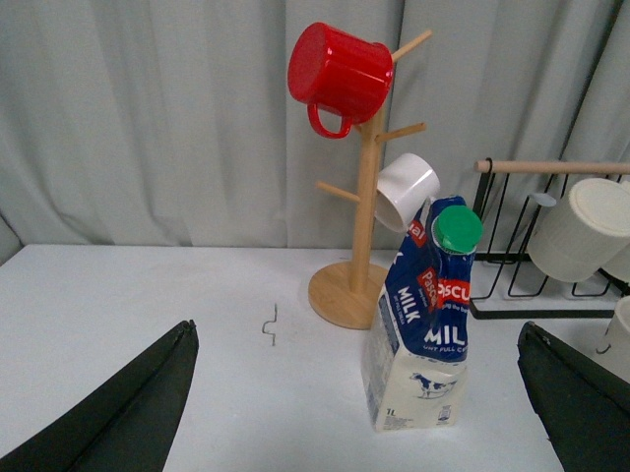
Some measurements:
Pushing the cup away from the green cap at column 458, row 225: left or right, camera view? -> Left.
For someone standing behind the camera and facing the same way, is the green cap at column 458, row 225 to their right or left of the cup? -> Right.
